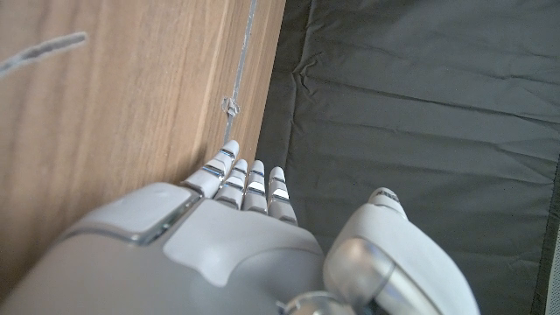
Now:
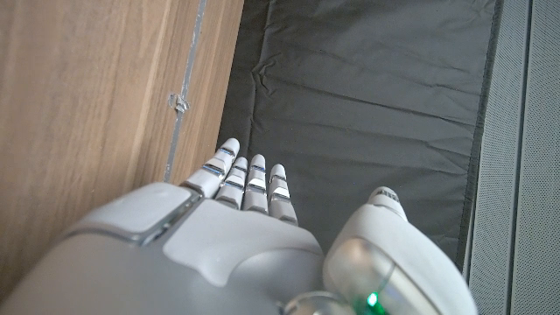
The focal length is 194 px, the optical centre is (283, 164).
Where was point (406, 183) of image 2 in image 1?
[469, 192]
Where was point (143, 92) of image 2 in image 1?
[202, 97]
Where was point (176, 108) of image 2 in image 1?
[228, 111]
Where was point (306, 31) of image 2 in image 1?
[351, 25]
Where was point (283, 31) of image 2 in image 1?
[326, 28]
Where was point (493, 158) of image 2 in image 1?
out of view
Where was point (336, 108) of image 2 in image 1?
[383, 107]
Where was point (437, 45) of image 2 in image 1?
[513, 29]
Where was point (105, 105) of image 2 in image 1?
[171, 111]
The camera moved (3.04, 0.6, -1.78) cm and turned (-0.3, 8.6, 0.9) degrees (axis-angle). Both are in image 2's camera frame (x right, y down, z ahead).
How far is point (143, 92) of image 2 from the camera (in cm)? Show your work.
Match in image 1: (202, 97)
Lens distortion: small
With the camera's turn undone = (202, 97) rotated by (0.3, -8.6, -0.9) degrees = (164, 92)
Shift in x = 164 - 143 = 21 px
Pixels from centre = 164 - 283 = -119 px
Depth = (focal length × move right - pixels from centre × move ahead) / shift = (194 × 3.04 - (-119) × (-1.78)) / 21 = (589.76 - 211.82) / 21 = 377.94 / 21 = 18.0 cm
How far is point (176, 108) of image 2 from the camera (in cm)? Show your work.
Match in image 1: (228, 111)
Lens distortion: small
With the camera's turn undone = (228, 111) rotated by (0.3, -8.6, -0.9) degrees = (194, 108)
Shift in x = 194 - 176 = 18 px
Pixels from centre = 194 - 283 = -89 px
Depth = (focal length × move right - pixels from centre × move ahead) / shift = (194 × 3.04 - (-89) × (-1.78)) / 18 = (589.76 - 158.42) / 18 = 431.34 / 18 = 24.0 cm
